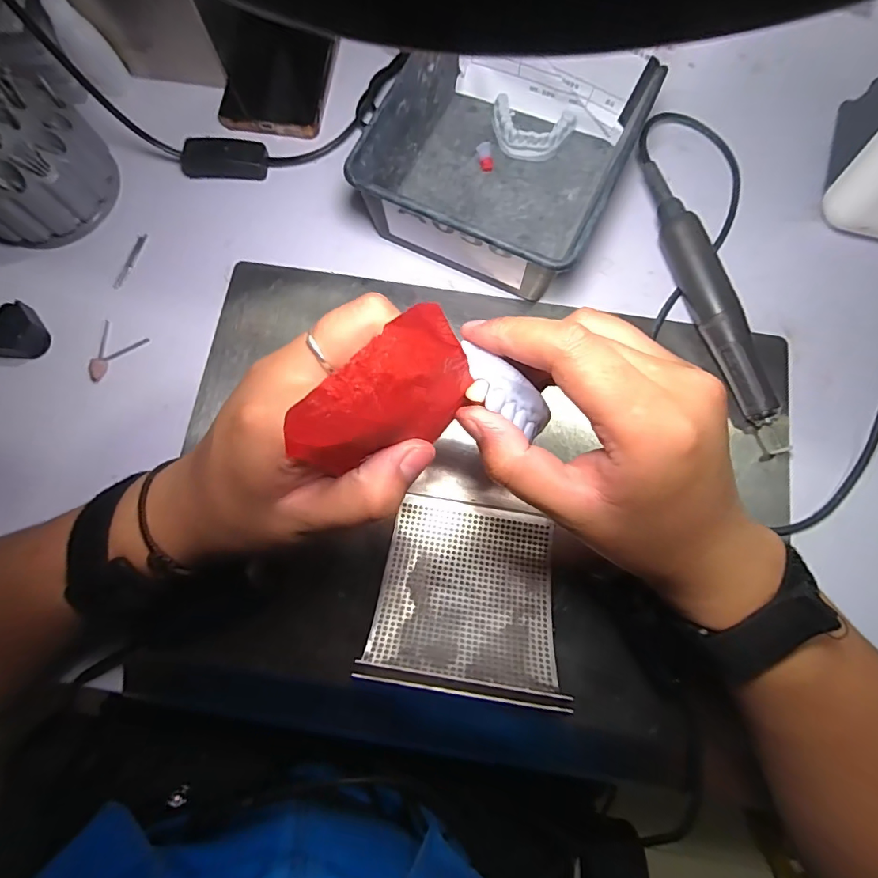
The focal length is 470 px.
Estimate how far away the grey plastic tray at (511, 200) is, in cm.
32.3
